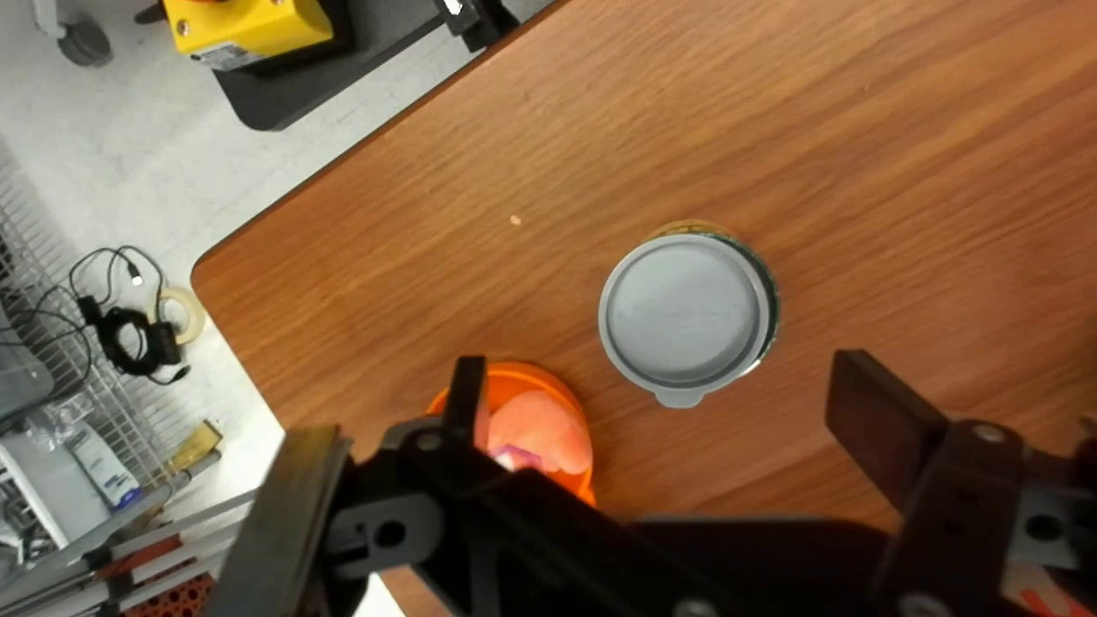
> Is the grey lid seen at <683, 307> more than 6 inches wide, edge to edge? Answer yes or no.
no
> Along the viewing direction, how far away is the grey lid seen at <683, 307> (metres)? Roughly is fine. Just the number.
0.25
